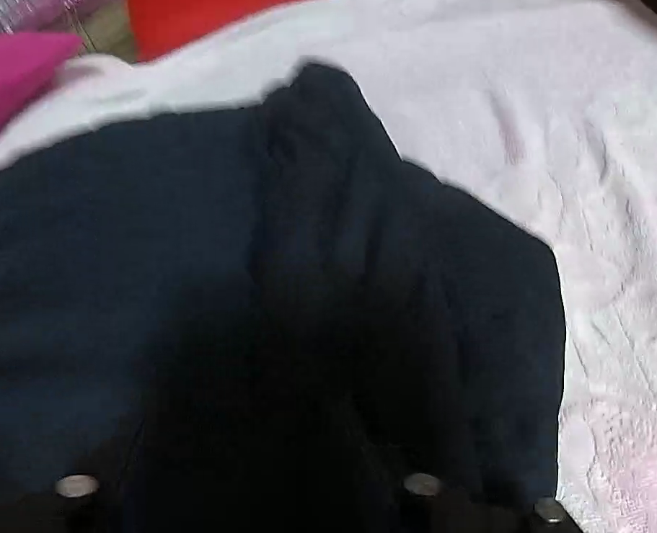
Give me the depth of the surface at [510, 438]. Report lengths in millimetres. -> 118 millimeters
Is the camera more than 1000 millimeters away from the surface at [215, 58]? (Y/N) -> N
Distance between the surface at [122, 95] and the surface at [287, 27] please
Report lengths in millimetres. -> 225 millimeters
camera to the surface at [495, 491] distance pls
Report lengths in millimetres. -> 110 millimeters
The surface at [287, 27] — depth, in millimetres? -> 457 millimeters
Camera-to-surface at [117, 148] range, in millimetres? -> 217 millimeters
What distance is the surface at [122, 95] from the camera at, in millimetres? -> 491 millimeters
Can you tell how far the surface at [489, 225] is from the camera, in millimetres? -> 166 millimeters
